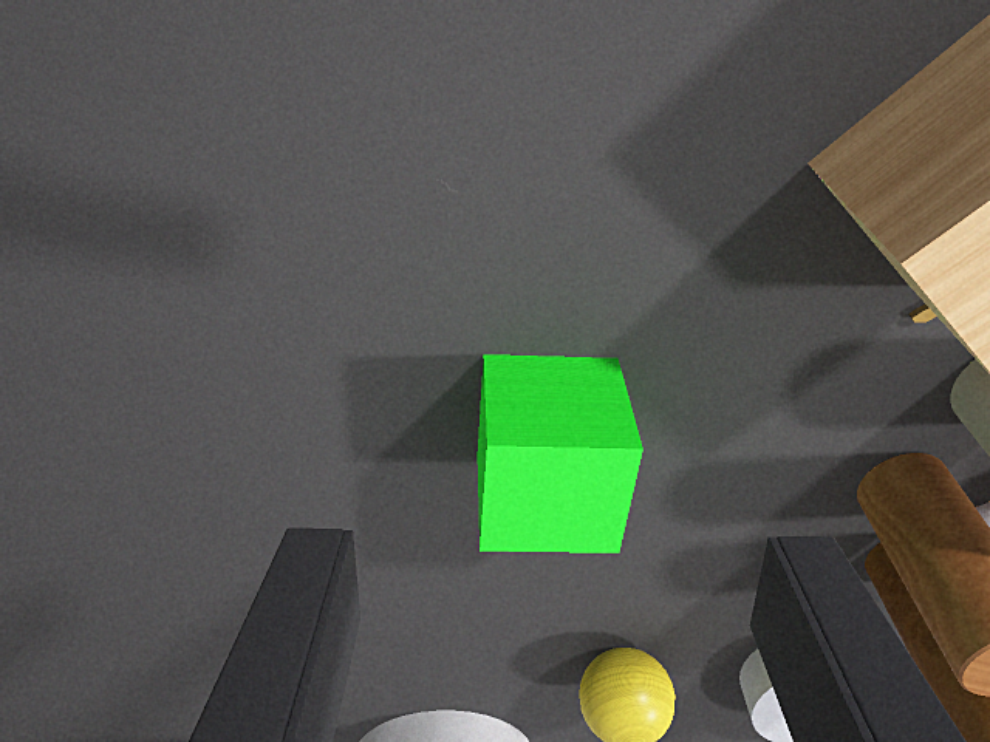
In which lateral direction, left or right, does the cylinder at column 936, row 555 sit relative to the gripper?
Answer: right
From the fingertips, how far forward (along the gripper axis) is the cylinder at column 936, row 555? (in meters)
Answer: about 0.10 meters
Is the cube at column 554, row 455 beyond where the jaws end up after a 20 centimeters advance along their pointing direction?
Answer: nope
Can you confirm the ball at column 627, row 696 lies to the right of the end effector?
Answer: yep
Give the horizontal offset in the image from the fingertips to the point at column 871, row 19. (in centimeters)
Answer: right by 8 centimeters
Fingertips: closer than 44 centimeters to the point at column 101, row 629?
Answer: yep
